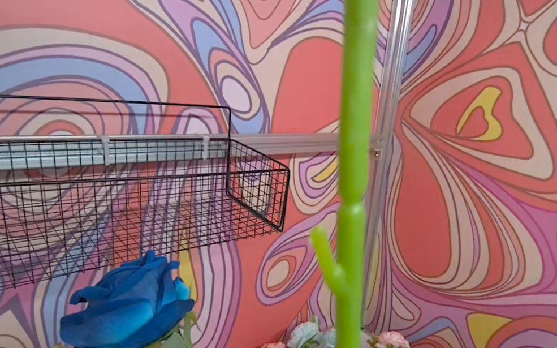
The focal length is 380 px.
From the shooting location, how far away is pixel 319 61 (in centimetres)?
75.4

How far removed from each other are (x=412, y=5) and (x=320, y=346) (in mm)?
692

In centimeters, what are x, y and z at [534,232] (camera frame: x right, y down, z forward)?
(46.9, 9.7, 62.5)

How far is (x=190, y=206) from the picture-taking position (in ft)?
2.183

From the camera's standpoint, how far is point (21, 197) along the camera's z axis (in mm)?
527

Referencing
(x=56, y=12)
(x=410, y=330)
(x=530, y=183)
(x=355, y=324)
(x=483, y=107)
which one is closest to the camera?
(x=355, y=324)

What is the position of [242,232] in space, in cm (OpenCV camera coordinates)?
(-6.2, 10.6, 73.4)

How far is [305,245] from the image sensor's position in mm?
839

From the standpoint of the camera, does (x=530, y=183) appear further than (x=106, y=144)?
Yes

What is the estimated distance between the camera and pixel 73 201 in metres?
0.561

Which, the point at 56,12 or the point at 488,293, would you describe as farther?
the point at 488,293

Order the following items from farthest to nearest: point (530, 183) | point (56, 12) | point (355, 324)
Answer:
point (530, 183) → point (56, 12) → point (355, 324)

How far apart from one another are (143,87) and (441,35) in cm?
56.4

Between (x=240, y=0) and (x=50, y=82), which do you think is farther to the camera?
(x=240, y=0)

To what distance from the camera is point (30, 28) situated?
0.507 m

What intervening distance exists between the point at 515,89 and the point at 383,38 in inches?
11.50

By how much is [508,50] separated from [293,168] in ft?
1.462

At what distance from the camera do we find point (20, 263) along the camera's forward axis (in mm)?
538

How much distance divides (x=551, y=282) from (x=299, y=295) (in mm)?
517

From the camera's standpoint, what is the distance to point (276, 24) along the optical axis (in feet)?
2.258

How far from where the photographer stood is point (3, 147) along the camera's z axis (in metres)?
0.465

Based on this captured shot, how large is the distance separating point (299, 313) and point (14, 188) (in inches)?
22.80

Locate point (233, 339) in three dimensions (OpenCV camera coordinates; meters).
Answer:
(-0.088, 0.317, 0.765)
